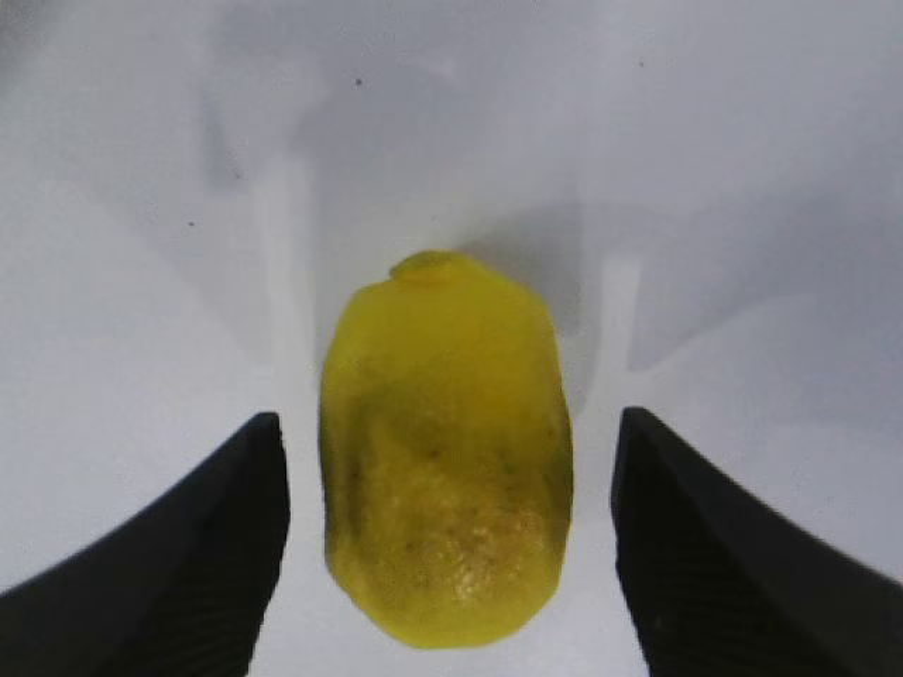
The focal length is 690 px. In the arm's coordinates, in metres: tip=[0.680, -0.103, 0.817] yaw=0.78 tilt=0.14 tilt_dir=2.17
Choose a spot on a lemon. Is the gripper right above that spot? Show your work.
Lemon: pixel (445, 485)
Where the gripper would land: (448, 458)
Gap right in the image: about -0.001 m
Gap up in the image: about 0.008 m (measured parallel to the ground, though from here the point appears below the landing spot)
Image right, in the arm's axes = (cos(yaw), sin(yaw)) = (cos(0.78), sin(0.78)) = (0.711, 0.703)
Image up, in the arm's axes = (-sin(yaw), cos(yaw)) = (-0.703, 0.711)
Move = gap right * image right + gap up * image up = -0.001 * (0.711, 0.703) + 0.008 * (-0.703, 0.711) = (-0.006, 0.005) m
New position = tip + move = (0.680, -0.103) + (-0.006, 0.005) = (0.674, -0.098) m
Distance to move = sqrt((-0.006)^2 + 0.005^2) = 0.008 m
Lined up (within 0.02 m)? 0.008 < 0.02, so yes
